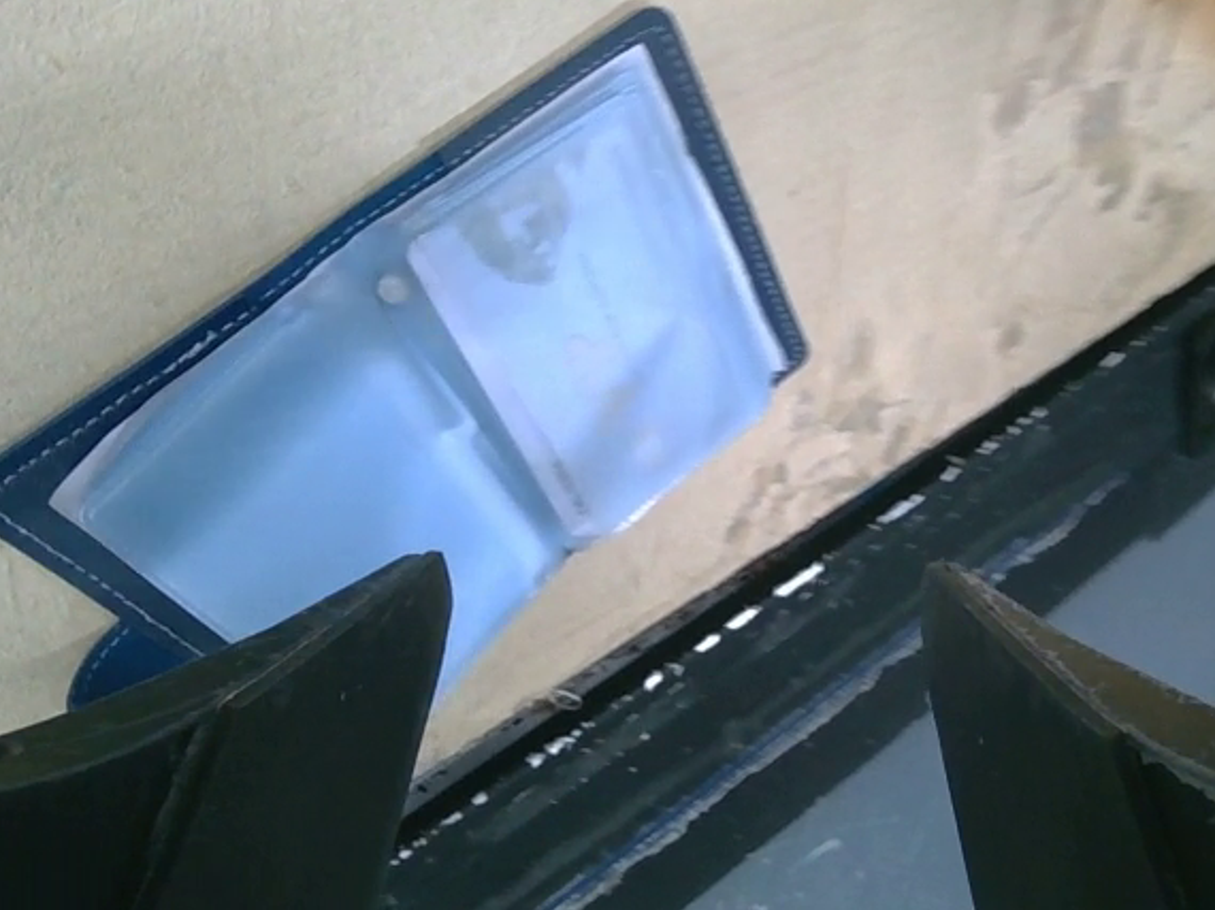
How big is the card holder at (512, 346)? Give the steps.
Actual span ≈ 16.0 cm
Opposite edges: (138, 630), (745, 201)
Span in pixels = √((745 - 138)² + (630 - 201)²) = 743 px
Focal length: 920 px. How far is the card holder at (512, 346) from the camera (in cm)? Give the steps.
Depth = focal length × actual span / span in pixels = 920 × 16.0 / 743 = 19.8 cm
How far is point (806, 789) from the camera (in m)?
0.349
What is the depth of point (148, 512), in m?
0.156
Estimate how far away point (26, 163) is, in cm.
14.4
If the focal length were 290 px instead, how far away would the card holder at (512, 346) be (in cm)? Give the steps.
Depth = focal length × actual span / span in pixels = 290 × 16.0 / 743 = 6.2 cm
